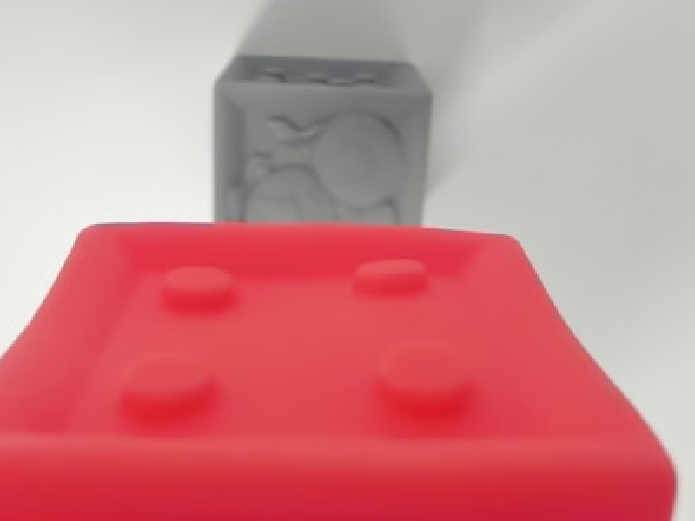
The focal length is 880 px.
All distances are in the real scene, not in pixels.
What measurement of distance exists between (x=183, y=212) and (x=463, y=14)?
10.3 centimetres

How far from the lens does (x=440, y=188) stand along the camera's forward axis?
271 millimetres

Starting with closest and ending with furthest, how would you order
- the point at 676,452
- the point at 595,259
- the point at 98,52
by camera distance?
the point at 98,52 < the point at 595,259 < the point at 676,452

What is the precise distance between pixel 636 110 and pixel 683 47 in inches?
0.85

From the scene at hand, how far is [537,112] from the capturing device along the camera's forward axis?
0.264m

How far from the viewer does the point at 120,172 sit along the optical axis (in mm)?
267

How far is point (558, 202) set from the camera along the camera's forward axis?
0.899ft

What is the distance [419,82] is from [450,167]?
0.050 m

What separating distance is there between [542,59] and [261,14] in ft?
0.274

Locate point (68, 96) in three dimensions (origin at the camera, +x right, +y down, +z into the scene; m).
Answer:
(-0.083, -0.049, 0.258)

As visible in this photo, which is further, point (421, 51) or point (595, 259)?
point (595, 259)

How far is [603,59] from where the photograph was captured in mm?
259

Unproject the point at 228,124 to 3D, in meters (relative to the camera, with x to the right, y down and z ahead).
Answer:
(-0.029, -0.033, 0.212)

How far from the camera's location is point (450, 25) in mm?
254

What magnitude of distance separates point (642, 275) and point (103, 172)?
0.172 meters

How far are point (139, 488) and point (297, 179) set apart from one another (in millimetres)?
157

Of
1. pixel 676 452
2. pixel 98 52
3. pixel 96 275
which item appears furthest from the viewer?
pixel 676 452

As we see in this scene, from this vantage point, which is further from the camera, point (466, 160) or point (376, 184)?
point (466, 160)

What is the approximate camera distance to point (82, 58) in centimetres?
25.4

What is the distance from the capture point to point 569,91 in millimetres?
262

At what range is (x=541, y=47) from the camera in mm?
257

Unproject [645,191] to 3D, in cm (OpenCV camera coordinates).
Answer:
(9.1, -2.1, 27.4)
